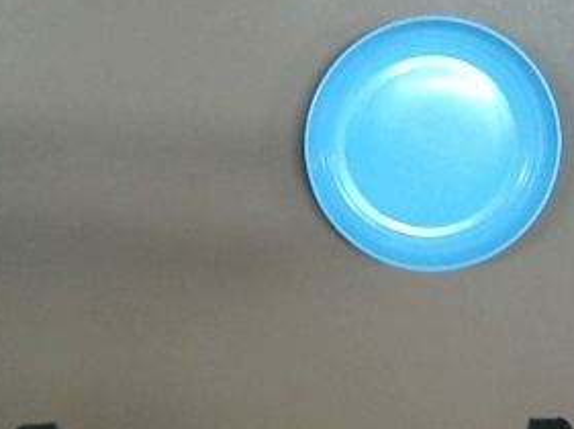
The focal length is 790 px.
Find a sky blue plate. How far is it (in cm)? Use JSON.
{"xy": [434, 131], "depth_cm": 63.2}
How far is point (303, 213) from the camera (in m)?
0.648
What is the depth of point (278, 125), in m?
0.640
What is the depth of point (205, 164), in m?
0.646
